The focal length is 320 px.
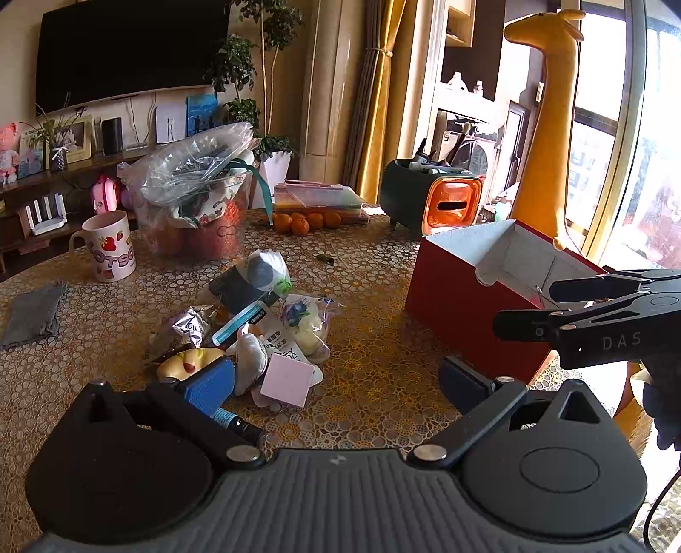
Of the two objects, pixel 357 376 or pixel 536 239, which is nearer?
pixel 357 376

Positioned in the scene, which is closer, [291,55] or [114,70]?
[114,70]

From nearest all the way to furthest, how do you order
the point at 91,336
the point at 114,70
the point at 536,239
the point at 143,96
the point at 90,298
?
the point at 91,336, the point at 90,298, the point at 536,239, the point at 114,70, the point at 143,96

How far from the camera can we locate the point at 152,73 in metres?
1.278

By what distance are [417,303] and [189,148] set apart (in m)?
0.411

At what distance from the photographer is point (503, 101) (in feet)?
6.315

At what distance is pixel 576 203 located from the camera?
2.075 metres

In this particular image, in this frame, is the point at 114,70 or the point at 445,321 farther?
the point at 114,70

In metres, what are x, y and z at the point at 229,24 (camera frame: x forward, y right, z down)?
(1.310, -0.623, -1.507)

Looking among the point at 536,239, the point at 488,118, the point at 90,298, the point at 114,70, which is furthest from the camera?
the point at 488,118

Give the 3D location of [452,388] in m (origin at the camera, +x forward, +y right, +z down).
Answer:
(0.115, 0.046, 0.041)

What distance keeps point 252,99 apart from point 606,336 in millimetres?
1952

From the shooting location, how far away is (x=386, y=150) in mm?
1742

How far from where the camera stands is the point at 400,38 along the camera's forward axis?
136.9 centimetres

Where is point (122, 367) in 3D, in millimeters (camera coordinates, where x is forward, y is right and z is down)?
(290, -239, 94)

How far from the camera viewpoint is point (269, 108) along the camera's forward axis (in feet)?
5.452

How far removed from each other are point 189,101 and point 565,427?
2.104 meters

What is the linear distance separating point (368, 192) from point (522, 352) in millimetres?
1662

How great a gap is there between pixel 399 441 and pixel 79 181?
6.757 feet

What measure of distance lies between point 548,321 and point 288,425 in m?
0.229

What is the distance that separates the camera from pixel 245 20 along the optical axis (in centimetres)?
131.0

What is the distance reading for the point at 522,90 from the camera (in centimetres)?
195.9

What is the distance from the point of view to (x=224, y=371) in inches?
4.88
